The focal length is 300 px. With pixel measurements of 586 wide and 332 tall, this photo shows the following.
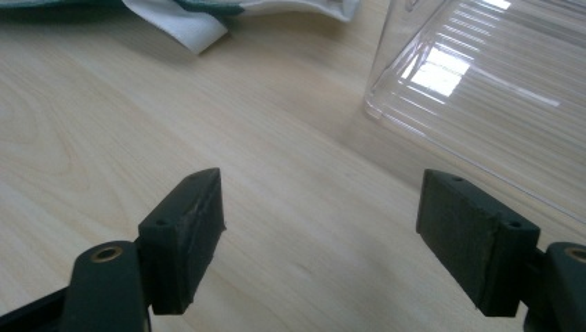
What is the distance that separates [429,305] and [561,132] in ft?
0.40

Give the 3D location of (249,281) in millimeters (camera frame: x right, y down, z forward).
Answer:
(-17, 47, 121)

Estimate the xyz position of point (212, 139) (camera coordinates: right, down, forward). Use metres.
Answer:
(-0.041, -0.014, 0.154)

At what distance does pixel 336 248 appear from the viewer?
0.13m

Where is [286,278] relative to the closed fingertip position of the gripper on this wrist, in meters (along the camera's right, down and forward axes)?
(-0.011, 0.039, 0.009)

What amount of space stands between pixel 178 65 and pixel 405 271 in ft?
0.54

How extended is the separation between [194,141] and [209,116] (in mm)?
17

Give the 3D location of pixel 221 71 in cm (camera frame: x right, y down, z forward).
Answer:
(-4.2, -5.6, 17.7)

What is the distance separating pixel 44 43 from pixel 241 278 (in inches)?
7.85

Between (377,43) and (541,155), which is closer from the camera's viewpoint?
(541,155)

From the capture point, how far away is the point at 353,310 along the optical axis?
11.6cm

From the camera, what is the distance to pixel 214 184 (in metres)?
0.09

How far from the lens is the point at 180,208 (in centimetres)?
6.9

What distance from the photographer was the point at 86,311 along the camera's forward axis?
4.8cm

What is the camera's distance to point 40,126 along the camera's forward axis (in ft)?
0.53

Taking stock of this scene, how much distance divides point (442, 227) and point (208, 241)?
0.07 m

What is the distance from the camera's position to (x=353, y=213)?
134 mm

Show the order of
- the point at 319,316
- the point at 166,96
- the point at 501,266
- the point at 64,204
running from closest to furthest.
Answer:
the point at 501,266
the point at 319,316
the point at 64,204
the point at 166,96

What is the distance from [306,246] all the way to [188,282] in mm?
68

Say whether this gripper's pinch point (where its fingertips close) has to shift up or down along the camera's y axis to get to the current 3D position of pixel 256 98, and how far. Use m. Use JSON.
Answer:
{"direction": "up", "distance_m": 0.044}

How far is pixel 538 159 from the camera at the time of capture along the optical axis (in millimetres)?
148

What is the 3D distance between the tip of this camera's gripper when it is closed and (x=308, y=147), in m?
0.04

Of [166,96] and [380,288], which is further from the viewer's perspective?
[166,96]

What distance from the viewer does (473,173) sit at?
14.4 cm

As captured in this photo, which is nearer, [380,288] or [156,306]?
[156,306]

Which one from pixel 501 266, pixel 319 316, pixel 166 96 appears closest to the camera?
pixel 501 266

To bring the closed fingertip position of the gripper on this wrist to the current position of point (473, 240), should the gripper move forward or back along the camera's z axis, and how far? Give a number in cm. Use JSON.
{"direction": "back", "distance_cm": 4.0}
